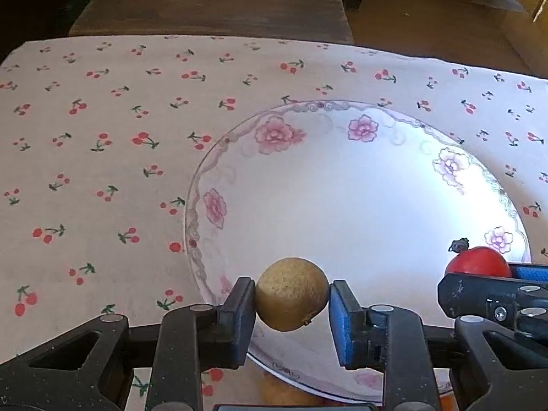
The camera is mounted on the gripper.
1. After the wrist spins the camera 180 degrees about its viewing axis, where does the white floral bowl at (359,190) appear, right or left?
Left.
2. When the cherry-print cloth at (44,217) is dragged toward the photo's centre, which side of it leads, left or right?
Right.
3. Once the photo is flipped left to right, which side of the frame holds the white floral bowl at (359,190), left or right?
Left.
